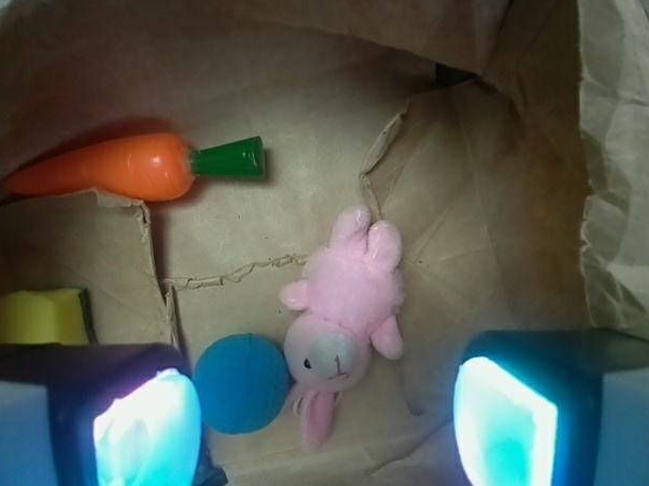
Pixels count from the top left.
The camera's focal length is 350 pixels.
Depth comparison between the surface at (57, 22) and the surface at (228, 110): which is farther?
The surface at (228, 110) lies farther out.
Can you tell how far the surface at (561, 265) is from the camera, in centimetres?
Depth: 14.5 centimetres.
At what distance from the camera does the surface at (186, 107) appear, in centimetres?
Estimated at 15.2 centimetres.
